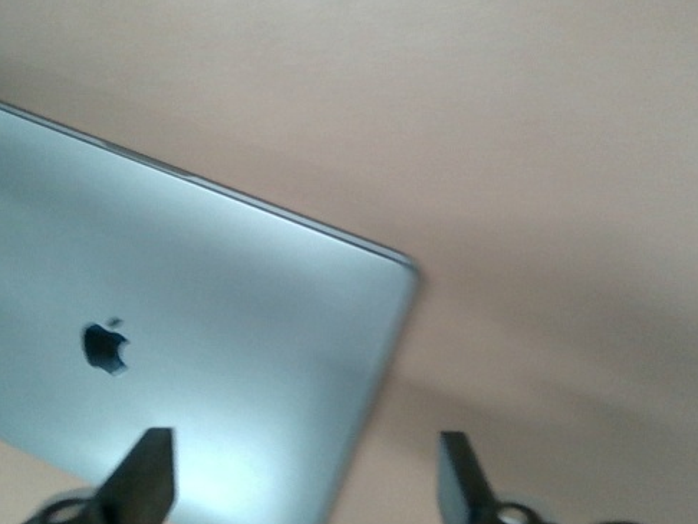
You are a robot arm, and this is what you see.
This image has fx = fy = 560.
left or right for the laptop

Left.

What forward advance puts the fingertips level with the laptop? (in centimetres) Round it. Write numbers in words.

Fifteen centimetres.

